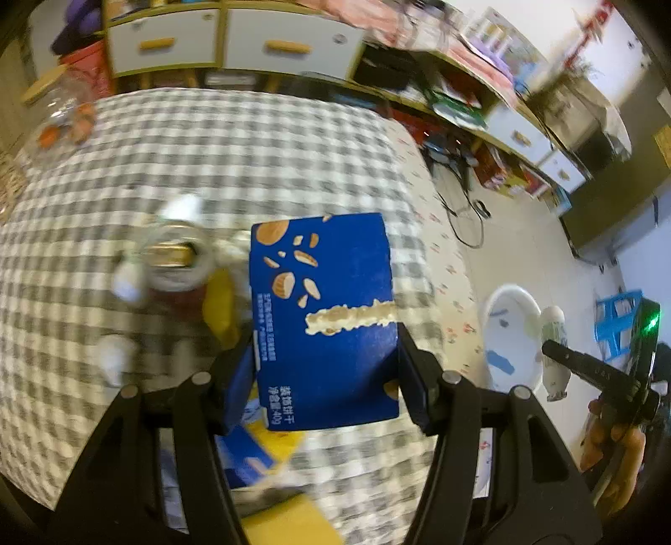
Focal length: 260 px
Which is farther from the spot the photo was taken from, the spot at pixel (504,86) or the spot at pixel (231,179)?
The spot at pixel (504,86).
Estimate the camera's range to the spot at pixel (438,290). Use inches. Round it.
Roughly 11 in.
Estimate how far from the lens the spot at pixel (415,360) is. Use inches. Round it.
Roughly 3 in.
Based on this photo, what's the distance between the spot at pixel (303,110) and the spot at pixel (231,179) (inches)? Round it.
Roughly 7 in.
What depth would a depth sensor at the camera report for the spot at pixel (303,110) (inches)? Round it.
Roughly 13 in.
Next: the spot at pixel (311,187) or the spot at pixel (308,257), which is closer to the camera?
The spot at pixel (308,257).
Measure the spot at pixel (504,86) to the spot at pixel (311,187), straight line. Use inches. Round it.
Roughly 35 in.
